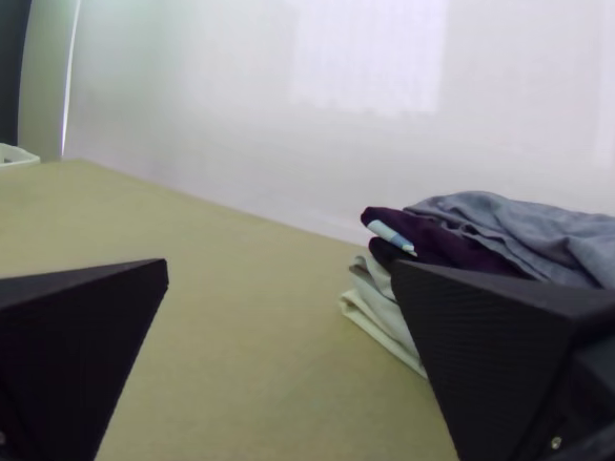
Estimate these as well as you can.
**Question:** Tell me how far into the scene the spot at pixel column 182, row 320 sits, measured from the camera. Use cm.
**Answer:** 32.5

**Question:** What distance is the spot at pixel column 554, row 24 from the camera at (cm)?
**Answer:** 46.7

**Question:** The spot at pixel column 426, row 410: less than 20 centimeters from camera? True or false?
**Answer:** False

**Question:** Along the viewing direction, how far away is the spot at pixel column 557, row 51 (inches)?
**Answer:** 18.9

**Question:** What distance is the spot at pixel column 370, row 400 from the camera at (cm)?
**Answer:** 26.4

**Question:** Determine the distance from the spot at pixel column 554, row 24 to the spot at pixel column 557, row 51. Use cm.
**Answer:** 5.3

